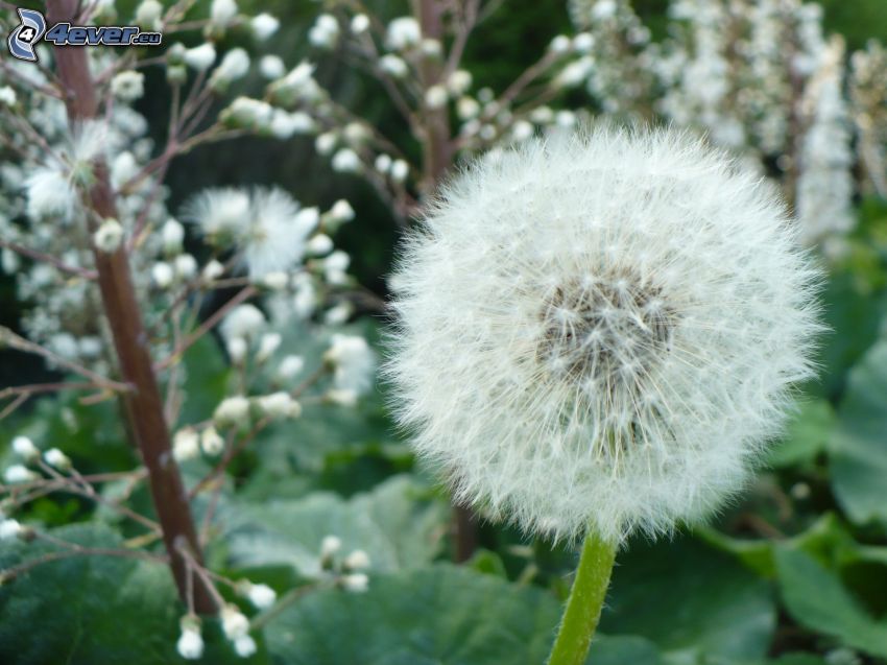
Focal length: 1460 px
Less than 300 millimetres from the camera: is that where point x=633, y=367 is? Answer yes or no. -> Yes
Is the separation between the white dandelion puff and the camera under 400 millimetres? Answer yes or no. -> Yes
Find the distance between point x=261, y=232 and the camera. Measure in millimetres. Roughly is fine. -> ~209 millimetres
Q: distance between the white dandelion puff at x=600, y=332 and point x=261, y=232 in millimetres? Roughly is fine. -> ~66 millimetres
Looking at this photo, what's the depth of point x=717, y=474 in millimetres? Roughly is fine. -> ~159 millimetres
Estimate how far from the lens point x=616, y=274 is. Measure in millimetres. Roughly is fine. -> ~164 millimetres
